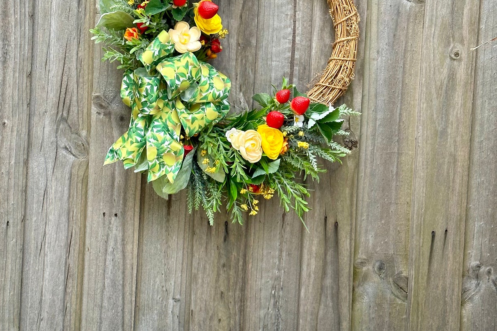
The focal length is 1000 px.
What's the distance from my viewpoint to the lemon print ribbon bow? 1.65 meters
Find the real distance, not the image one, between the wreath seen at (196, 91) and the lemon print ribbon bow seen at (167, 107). 0.06 meters
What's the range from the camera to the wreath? 1.64 meters
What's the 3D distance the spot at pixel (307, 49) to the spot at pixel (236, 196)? 0.30 meters
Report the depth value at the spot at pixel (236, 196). 1.67 meters
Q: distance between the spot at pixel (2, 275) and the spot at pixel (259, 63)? 0.58 meters
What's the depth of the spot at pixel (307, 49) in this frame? 1.75 meters
